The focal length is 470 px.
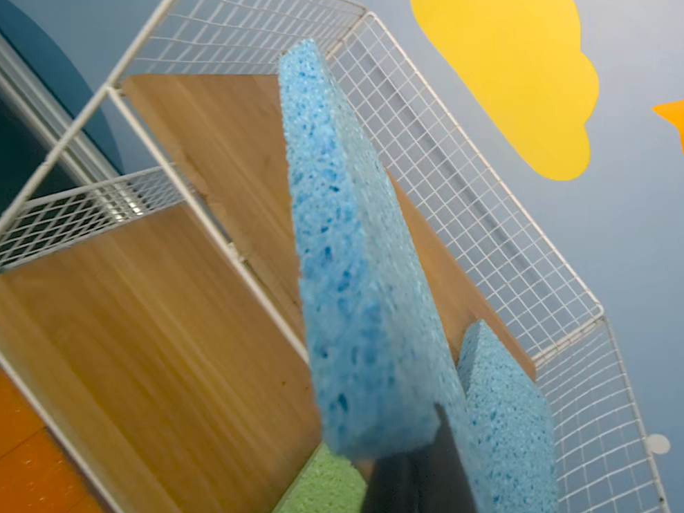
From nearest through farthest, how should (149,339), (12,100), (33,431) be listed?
(149,339) < (33,431) < (12,100)

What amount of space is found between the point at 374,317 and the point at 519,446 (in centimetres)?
22.5

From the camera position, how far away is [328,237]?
0.300ft

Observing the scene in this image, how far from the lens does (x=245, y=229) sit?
222 mm

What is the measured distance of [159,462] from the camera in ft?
1.07

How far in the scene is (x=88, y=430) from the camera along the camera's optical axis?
311mm

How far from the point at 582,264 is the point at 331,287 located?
48.8cm

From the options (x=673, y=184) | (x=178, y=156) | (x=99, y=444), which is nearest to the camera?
(x=178, y=156)

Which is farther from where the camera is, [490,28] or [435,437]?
[490,28]

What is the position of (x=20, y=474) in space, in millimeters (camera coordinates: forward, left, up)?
(478, 265, -164)

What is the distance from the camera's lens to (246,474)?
1.181ft

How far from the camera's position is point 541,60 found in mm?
425

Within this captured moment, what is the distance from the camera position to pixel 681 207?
43.4 cm

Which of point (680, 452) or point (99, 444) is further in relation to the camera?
point (680, 452)

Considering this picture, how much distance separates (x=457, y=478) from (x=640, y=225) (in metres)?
0.49

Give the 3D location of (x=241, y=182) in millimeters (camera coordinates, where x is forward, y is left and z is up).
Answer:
(237, 48, 36)

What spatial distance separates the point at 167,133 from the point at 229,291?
22.9 cm

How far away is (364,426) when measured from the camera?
76mm

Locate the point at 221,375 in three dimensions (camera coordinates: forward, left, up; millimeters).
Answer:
(386, 85, -78)

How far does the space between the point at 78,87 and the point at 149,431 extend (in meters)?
0.48

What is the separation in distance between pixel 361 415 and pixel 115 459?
0.28 metres

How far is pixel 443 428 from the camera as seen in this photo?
8.9 cm

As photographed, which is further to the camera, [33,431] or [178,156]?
[33,431]
